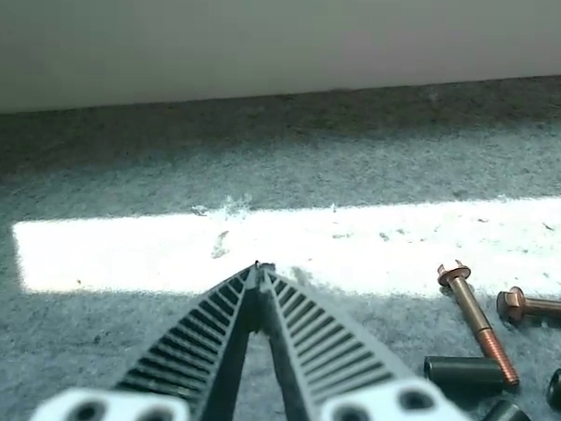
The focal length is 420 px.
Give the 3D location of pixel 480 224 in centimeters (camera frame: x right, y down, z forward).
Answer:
(14.2, 1.0, 29.6)

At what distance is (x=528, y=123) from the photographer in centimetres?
37.7

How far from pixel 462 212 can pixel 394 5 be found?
215mm

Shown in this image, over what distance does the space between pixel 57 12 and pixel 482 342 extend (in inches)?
17.95

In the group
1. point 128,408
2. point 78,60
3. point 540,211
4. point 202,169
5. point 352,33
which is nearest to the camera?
point 128,408

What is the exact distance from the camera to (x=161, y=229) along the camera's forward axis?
321 millimetres

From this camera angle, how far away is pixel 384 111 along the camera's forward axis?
1.357ft

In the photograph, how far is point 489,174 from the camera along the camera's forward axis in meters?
0.333

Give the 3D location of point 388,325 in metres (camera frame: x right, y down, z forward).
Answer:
(0.063, 0.068, 0.246)

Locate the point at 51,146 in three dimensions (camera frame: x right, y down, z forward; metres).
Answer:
(-0.230, -0.065, 0.423)

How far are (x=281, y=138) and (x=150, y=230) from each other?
15.0cm

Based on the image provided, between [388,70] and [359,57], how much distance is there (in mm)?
35

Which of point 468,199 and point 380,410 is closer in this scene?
point 380,410

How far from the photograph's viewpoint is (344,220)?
1.021 feet

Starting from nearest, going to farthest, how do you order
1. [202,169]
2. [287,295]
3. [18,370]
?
[287,295] → [18,370] → [202,169]

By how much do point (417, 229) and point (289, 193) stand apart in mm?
103

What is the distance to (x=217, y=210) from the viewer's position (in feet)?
1.087

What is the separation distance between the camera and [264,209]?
0.328 m

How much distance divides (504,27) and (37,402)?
48.4 centimetres

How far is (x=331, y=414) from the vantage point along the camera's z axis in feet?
0.235

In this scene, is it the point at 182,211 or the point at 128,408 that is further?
the point at 182,211

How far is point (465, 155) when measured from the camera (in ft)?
1.159

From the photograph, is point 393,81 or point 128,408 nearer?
point 128,408
